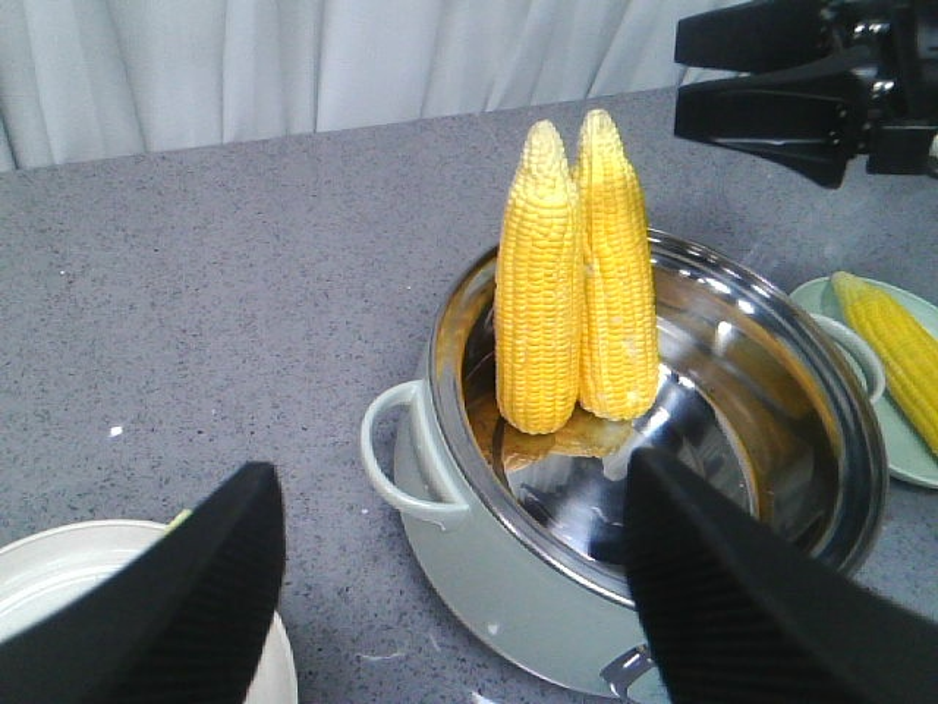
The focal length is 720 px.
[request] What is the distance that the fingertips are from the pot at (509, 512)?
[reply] approx 19.5 cm
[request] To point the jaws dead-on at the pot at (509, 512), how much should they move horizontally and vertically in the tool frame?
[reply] The sideways and vertical offset from the gripper's axis to the pot at (509, 512) is 2.6 cm to the right and 11.7 cm down.
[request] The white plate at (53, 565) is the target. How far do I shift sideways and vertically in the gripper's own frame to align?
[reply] You'd move 19.9 cm to the left and 17.9 cm down.
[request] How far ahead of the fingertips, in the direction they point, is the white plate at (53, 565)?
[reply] Still 19.9 cm.
